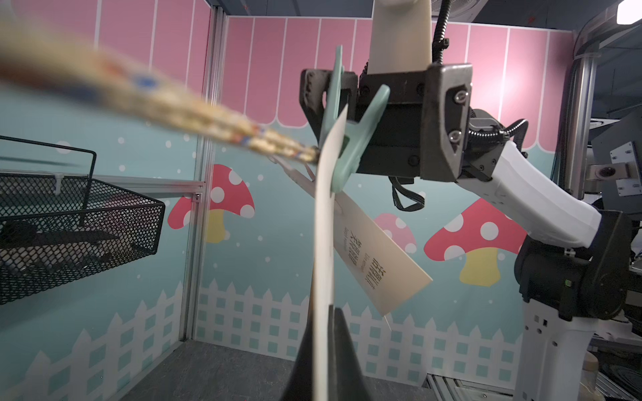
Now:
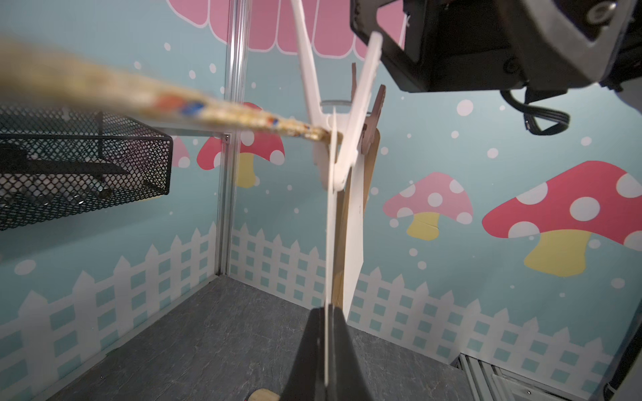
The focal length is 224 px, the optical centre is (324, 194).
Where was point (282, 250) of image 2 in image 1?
[254, 301]
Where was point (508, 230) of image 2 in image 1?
[443, 254]
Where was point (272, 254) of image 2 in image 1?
[243, 308]
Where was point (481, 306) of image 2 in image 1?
[436, 324]
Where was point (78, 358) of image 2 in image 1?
out of view
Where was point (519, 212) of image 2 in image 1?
[448, 238]
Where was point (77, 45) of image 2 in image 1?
[70, 129]
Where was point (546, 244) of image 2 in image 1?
[471, 262]
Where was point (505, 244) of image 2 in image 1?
[443, 266]
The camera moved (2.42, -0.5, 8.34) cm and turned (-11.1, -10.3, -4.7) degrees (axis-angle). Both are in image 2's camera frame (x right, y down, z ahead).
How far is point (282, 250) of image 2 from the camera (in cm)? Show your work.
Same point in image 1: (254, 301)
Lens distortion: small, but non-square pixels can throw off triangulation
Depth by eye: about 68.6 cm
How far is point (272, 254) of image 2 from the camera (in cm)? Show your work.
Same point in image 1: (243, 308)
Lens distortion: small, but non-square pixels can throw off triangulation
Depth by eye: about 70.1 cm
